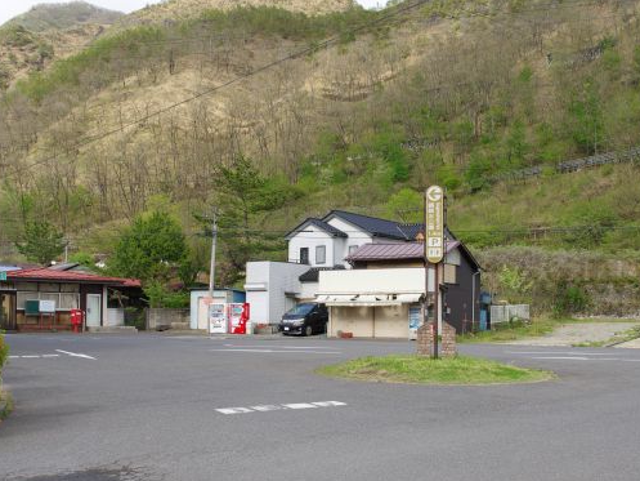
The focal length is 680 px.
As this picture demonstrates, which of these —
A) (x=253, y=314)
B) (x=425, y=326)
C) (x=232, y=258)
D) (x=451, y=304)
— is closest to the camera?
(x=425, y=326)

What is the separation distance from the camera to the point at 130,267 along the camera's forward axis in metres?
52.7

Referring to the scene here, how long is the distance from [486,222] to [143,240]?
31267 mm

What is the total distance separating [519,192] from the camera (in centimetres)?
7085

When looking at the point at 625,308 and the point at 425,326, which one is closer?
the point at 425,326

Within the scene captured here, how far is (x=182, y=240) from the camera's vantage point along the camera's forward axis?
178ft

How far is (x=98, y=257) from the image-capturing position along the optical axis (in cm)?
6840

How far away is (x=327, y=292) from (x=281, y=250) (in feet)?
52.5

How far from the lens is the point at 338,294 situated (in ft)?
126

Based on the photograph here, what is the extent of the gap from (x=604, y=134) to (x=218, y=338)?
5565 cm

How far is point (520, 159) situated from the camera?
77674 millimetres

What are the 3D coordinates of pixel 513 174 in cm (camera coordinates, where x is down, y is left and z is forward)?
(-725, -2141, 7398)

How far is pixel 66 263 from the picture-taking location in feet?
193

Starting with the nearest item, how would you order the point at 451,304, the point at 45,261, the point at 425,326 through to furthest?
the point at 425,326
the point at 451,304
the point at 45,261

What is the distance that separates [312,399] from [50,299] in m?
37.7

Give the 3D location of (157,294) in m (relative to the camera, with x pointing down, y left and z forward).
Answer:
(3.85, 11.34, 48.24)

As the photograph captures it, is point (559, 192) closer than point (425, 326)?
No

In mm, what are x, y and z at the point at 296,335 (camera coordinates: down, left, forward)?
(5558, 1320, 39181)

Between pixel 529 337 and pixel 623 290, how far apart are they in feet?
49.8

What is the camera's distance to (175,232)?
53.8 meters

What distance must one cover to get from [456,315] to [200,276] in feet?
84.0

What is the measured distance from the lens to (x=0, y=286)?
4356 cm
